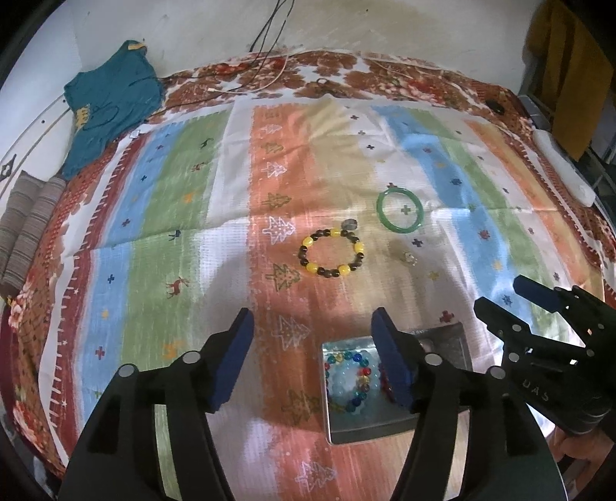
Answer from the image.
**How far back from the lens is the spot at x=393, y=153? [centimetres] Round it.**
About 42 centimetres.

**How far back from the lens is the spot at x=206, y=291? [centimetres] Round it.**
About 26 centimetres.

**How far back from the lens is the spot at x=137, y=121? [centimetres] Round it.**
About 50 centimetres.

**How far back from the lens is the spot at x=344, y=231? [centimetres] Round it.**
About 32 centimetres.

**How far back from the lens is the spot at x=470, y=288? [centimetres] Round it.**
About 28 centimetres.

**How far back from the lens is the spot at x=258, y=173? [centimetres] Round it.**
About 37 centimetres.

